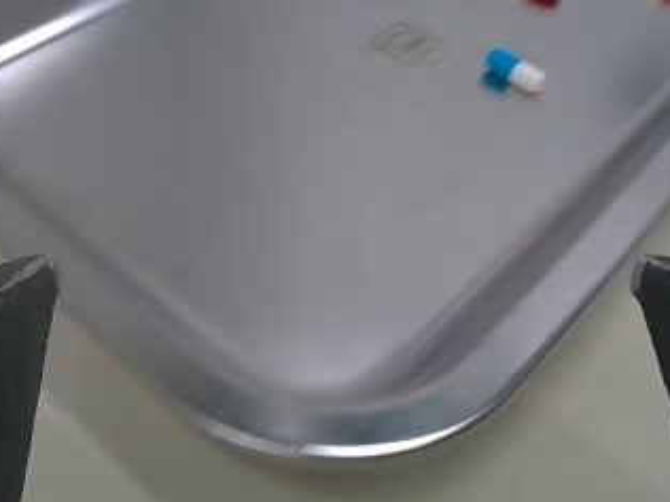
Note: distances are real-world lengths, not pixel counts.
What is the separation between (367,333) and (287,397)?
26 millimetres

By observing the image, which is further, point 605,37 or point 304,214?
point 605,37

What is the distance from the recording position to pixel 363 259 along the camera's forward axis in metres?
0.210

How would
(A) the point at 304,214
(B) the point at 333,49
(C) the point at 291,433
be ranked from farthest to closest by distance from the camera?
(B) the point at 333,49 → (A) the point at 304,214 → (C) the point at 291,433

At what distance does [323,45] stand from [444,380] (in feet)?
0.482

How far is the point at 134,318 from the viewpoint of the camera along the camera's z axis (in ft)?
0.521

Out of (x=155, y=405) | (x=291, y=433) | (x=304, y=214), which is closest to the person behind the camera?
(x=291, y=433)

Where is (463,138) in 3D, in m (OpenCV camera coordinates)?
(0.037, -0.033, 0.244)

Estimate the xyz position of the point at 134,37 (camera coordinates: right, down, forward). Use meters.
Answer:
(-0.065, -0.069, 0.265)

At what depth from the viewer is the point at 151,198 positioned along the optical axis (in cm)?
21.7

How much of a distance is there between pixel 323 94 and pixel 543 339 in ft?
0.382

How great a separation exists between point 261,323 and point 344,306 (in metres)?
0.020

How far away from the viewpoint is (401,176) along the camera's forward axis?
0.757 ft

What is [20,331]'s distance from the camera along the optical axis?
87mm

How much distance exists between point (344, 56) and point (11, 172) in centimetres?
11.0

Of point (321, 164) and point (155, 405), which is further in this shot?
point (321, 164)

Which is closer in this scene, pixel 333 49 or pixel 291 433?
pixel 291 433

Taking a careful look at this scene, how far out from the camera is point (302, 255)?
208 millimetres

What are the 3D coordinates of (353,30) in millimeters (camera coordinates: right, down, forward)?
(6, -73, 276)

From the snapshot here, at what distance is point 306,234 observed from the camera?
0.214 meters

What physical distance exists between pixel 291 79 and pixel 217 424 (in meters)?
0.139

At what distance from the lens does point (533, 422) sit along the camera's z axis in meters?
0.184

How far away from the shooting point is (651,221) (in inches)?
7.58
